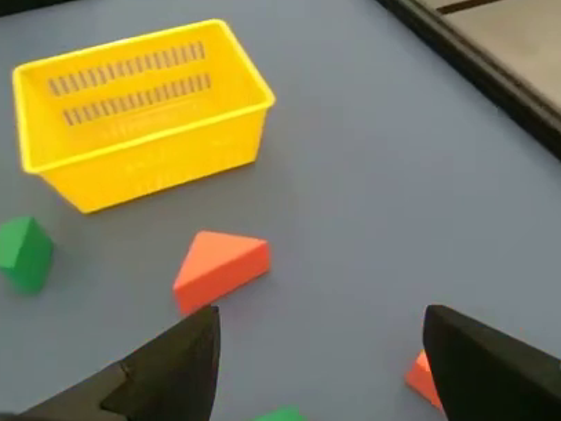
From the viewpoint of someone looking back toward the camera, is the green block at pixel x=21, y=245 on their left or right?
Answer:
right
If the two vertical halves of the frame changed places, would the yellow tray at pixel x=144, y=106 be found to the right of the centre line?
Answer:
yes
